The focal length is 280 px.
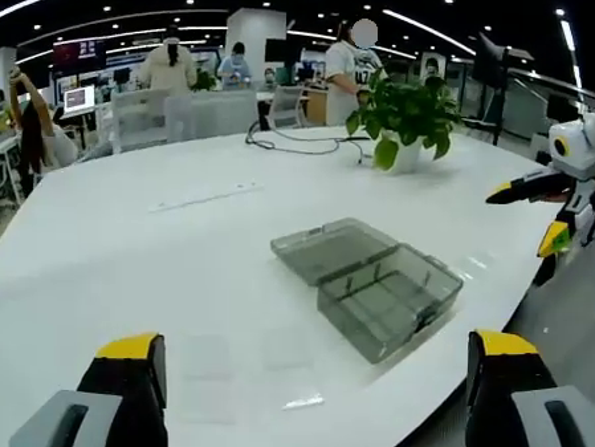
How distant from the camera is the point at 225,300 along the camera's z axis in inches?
13.68

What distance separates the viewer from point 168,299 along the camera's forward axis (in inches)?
13.35

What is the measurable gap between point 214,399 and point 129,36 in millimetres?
6820

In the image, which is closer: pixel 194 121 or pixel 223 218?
pixel 223 218

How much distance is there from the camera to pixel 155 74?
5.981 ft

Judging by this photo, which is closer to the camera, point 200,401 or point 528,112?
point 200,401

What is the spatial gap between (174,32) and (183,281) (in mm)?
2420

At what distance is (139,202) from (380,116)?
2.228ft

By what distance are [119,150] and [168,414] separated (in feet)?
6.04

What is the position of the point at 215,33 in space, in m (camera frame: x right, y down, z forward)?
(-1.933, -4.246, 5.071)

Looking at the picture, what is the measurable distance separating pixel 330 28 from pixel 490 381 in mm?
6704

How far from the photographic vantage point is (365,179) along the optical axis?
0.74m

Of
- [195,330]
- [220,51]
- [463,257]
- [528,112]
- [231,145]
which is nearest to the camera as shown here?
[195,330]

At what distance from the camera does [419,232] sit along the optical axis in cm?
51.2

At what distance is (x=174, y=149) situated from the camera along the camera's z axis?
3.190 ft

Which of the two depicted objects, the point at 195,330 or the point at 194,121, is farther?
the point at 194,121

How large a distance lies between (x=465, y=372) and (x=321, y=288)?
20.2cm

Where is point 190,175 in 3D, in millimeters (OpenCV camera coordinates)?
(-299, -130, 728)

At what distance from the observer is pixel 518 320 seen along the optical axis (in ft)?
0.97

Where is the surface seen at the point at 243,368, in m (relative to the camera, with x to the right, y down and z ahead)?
(-0.059, 0.152, 0.262)

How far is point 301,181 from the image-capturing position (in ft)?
2.35

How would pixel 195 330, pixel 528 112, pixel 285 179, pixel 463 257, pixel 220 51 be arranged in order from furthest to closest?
1. pixel 220 51
2. pixel 528 112
3. pixel 285 179
4. pixel 463 257
5. pixel 195 330

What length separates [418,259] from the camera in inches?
14.62
